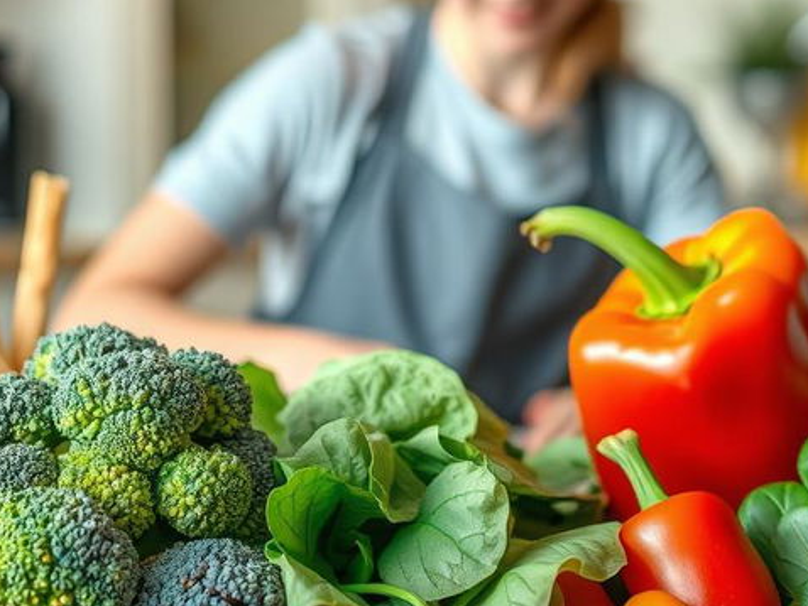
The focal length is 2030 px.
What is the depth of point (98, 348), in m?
0.938
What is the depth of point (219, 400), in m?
0.935
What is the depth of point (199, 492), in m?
0.867
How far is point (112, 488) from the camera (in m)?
0.862
